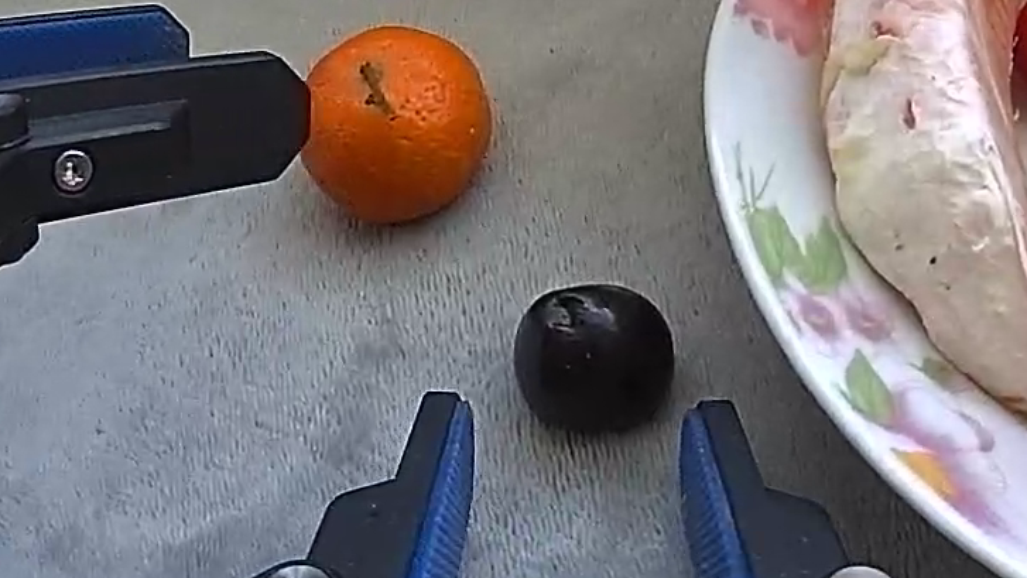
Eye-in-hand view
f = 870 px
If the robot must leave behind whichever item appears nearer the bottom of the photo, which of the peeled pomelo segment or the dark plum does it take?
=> the peeled pomelo segment
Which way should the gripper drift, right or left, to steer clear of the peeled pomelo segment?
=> left
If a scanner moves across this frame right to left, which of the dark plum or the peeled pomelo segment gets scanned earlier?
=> the peeled pomelo segment
